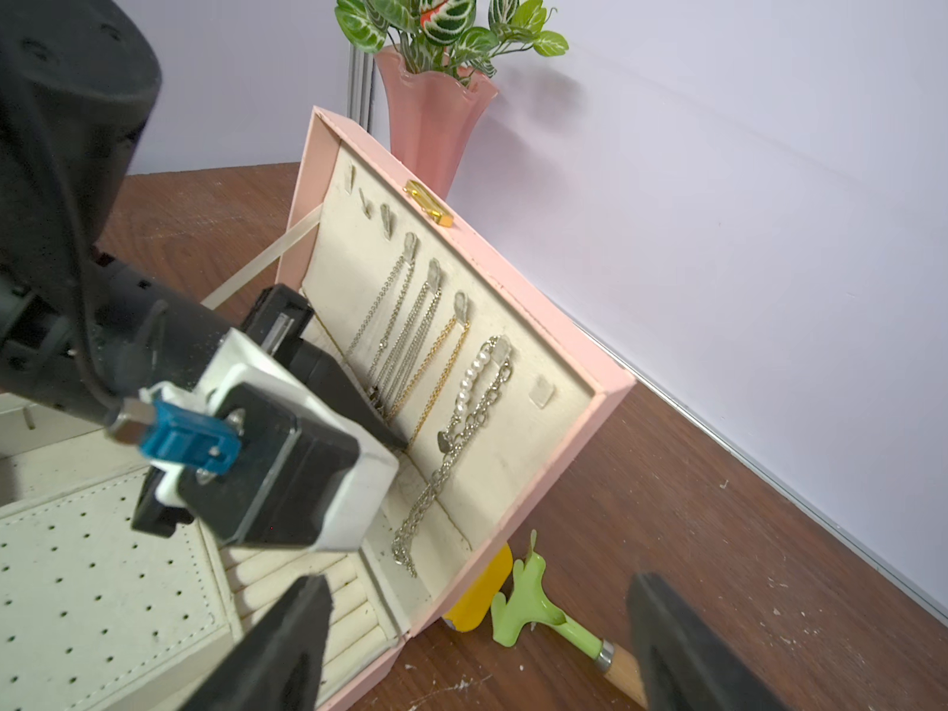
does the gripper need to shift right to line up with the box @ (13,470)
No.
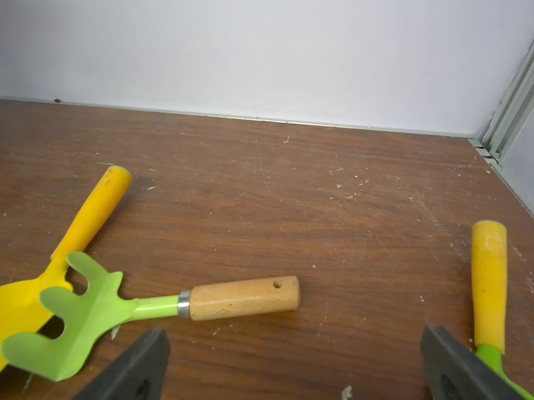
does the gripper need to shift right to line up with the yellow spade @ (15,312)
No.
